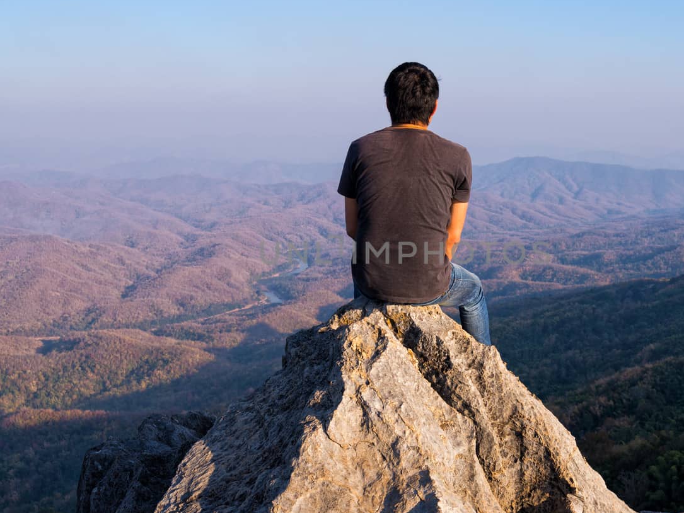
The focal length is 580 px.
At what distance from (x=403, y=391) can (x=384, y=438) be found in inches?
21.9

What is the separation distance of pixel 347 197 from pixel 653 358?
36215 millimetres

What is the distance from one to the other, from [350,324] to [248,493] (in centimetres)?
176

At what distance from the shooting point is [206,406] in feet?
217

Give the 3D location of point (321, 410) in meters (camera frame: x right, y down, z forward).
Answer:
(-0.16, 1.25, 4.75)

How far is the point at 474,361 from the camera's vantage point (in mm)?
5788

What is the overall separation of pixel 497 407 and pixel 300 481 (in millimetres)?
2311

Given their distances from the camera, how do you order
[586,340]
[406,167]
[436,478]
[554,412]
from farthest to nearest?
[586,340] > [554,412] > [406,167] > [436,478]

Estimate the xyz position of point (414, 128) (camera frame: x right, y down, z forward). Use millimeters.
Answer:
(673, -1180, 5245)

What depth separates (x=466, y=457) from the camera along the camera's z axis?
4907mm

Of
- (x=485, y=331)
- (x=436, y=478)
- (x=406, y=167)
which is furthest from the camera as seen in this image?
(x=485, y=331)

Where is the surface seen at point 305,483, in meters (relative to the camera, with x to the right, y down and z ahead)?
(-0.25, 1.61, 4.16)

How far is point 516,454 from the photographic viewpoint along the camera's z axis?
538 centimetres

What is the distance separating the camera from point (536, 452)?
5.34 metres

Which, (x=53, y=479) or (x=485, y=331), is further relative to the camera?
(x=53, y=479)

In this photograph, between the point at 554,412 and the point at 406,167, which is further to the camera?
the point at 554,412

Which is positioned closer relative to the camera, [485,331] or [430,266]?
[430,266]

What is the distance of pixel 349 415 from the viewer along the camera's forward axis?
4570mm

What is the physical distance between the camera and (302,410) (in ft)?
16.7

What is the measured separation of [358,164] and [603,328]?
52537mm

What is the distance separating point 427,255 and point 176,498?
9.75 feet

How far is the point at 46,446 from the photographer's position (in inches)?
2515

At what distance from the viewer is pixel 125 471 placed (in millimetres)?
7357
